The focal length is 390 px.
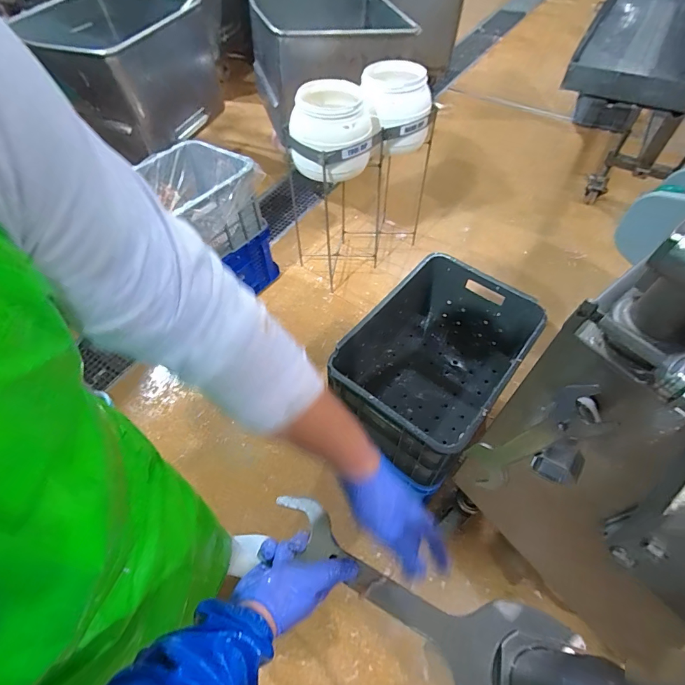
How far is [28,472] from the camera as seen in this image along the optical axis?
0.21 meters

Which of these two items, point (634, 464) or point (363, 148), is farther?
point (363, 148)

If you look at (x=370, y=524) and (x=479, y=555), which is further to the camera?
(x=479, y=555)

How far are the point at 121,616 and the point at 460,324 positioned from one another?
1.08 m

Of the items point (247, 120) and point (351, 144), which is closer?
point (351, 144)

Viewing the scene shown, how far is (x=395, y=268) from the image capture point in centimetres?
179.9

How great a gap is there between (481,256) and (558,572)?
55.23 inches

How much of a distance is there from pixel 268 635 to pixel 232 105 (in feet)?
9.27

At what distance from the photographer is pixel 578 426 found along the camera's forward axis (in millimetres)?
464

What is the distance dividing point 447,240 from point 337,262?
1.844ft

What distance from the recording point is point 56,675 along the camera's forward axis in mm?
420

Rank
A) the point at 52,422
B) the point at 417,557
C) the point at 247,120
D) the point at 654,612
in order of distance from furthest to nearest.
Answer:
the point at 247,120, the point at 654,612, the point at 417,557, the point at 52,422

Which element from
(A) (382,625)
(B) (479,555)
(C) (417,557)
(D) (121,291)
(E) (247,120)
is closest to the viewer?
(D) (121,291)

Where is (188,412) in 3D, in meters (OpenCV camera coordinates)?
(-0.528, 0.240, 1.353)

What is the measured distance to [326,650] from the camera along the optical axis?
99.3cm

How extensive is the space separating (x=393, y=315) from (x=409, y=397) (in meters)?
0.24

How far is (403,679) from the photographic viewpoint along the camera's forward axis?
3.169 ft

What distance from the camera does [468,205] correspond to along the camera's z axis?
2.01m

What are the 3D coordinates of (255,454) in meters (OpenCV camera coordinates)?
(-0.283, 0.366, 1.284)

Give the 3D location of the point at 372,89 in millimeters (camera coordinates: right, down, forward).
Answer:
(101, -841, 1309)

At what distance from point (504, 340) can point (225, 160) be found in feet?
3.82

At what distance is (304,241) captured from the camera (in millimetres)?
1990

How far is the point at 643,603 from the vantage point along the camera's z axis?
1.955 ft
